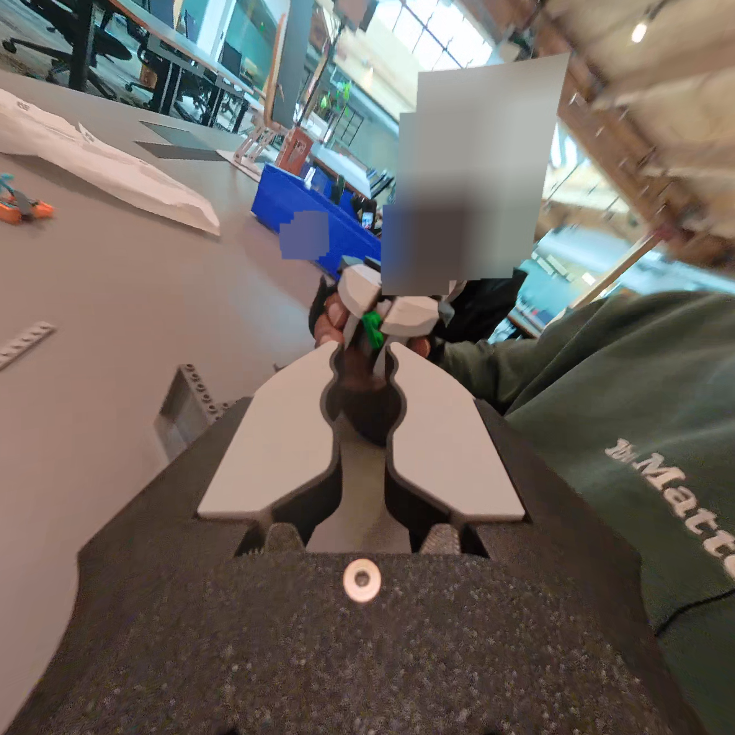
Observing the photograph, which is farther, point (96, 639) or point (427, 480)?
point (427, 480)

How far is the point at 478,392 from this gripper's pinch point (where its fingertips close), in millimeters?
319

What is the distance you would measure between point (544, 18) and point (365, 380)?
5.53 meters

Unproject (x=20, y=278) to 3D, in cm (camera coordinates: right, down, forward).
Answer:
(-25.9, -6.7, 23.0)

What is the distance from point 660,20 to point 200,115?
17.153 feet

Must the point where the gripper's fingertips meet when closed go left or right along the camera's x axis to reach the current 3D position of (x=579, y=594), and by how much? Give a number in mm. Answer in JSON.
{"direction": "right", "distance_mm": 37}

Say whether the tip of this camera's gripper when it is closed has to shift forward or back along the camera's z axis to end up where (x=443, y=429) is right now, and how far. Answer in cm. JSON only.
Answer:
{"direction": "back", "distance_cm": 6.0}

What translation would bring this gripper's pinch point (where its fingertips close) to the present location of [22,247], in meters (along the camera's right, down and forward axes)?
(-0.280, -0.088, 0.108)

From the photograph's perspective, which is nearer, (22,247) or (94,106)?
(22,247)

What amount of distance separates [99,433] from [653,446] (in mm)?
360

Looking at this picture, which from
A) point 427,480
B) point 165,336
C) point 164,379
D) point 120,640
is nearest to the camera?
point 120,640

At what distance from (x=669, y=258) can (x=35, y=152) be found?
6.94 m

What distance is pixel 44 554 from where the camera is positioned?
5.46 inches

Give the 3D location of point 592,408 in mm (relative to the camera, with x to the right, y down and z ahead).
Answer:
(196, 36, 269)

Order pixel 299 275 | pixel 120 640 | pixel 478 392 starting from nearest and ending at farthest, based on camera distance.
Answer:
pixel 120 640, pixel 478 392, pixel 299 275

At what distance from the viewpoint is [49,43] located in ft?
9.40

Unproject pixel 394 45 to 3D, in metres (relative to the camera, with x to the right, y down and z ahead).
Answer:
(0.423, -4.968, 4.761)

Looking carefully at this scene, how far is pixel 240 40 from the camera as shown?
4.91 meters

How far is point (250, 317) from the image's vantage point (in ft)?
1.22

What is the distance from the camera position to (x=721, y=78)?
2.65m

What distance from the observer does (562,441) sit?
265 mm

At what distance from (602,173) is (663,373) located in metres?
5.78

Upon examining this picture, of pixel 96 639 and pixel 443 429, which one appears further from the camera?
pixel 443 429

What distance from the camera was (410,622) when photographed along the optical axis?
0.04m

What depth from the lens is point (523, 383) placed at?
0.39 m

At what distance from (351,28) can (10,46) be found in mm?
2598

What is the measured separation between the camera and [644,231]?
15.946 ft
